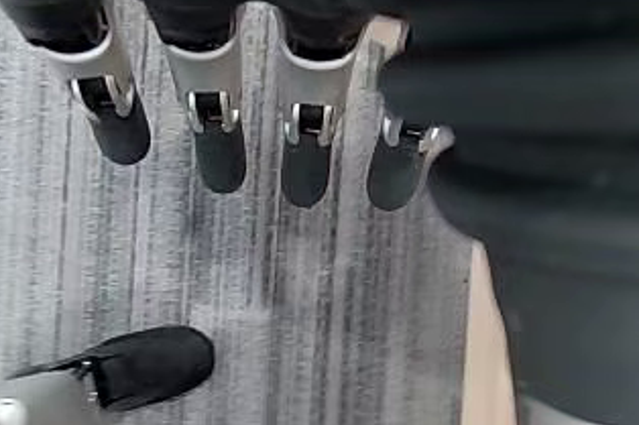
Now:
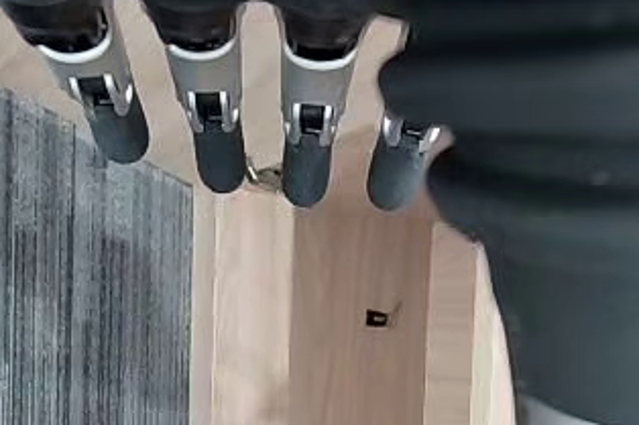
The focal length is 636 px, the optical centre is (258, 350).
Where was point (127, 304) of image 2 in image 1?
[396, 252]
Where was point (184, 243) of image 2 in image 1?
hidden
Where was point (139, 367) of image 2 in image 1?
[407, 326]
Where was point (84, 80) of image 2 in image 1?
on the gripper
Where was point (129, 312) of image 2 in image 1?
[398, 261]
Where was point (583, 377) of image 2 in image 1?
on the gripper
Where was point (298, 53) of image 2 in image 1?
on the gripper
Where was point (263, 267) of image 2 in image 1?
hidden
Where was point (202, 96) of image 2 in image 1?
on the gripper
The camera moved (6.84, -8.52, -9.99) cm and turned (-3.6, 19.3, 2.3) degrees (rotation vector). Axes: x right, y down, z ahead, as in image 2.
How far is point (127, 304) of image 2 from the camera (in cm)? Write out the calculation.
Same point in image 1: (396, 252)
Lens distortion: small
With the camera's turn undone = (396, 252) rotated by (3.6, -19.3, -2.3) degrees = (175, 211)
Shift in y = 211 - 304 = -93 px
Pixels from centre = 211 - 350 = -139 px
Depth = (focal length · move down - pixels from centre · move ahead) / shift = (636 · (-8.52) - (-139) · (-9.99)) / (-93) = (-5418.72 - 1388.61) / (-93) = -6807.33 / (-93) = 73.2 cm
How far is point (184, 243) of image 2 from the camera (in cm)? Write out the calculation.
Same point in image 1: hidden, so can't triangulate
Depth by eye ≈ 76.6 cm
